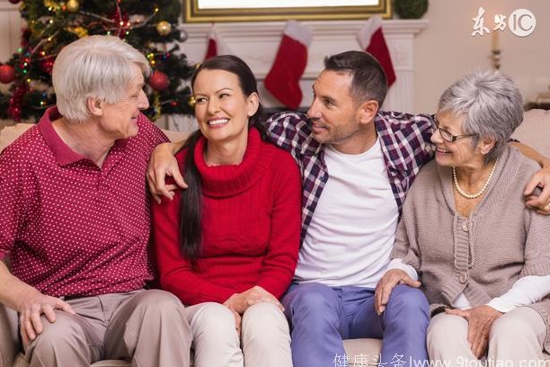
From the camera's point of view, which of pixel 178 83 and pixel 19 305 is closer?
pixel 19 305

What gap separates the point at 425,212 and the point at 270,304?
0.53 m

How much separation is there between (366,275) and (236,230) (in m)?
0.40

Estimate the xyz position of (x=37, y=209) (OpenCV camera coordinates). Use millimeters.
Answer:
(-621, 67, 2156)

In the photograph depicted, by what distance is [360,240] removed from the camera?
2.38 meters

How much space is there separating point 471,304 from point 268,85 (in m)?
2.80

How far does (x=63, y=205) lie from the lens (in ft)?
7.10

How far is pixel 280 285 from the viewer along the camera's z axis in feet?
7.48

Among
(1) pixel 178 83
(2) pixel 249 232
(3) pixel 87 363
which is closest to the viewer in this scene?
(3) pixel 87 363

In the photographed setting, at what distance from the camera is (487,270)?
7.36 feet

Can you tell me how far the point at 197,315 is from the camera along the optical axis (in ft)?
6.92

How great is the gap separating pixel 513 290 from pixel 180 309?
2.87ft

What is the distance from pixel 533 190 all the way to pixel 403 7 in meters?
2.81

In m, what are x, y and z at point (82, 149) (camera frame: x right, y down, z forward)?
(-0.52, -0.09, 2.21)

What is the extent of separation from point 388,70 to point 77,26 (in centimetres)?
184

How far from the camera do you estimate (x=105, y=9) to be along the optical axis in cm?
391

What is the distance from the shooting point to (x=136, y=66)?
7.28 feet

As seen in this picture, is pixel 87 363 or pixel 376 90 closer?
pixel 87 363

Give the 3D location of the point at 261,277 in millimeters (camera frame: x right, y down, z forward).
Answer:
(-36, 261, 2292)

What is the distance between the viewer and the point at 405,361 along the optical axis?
2.03 meters

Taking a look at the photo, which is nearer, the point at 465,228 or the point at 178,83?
the point at 465,228

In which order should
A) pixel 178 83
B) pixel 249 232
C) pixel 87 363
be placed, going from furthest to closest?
1. pixel 178 83
2. pixel 249 232
3. pixel 87 363

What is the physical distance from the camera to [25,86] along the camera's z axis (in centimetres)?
392
